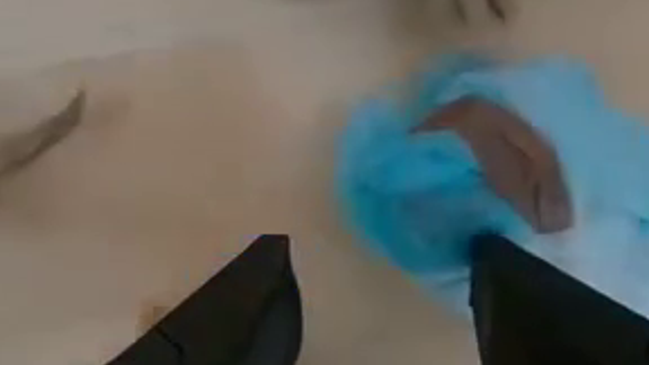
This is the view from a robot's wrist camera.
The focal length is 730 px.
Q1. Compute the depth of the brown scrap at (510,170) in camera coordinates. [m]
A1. The brown scrap at (510,170) sits about 0.115 m away.

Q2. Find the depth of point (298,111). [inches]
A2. Estimated at 5.2 in.

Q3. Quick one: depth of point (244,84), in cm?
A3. It's 13.0 cm away.

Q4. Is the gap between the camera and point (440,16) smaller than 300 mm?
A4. Yes

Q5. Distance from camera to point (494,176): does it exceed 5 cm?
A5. Yes

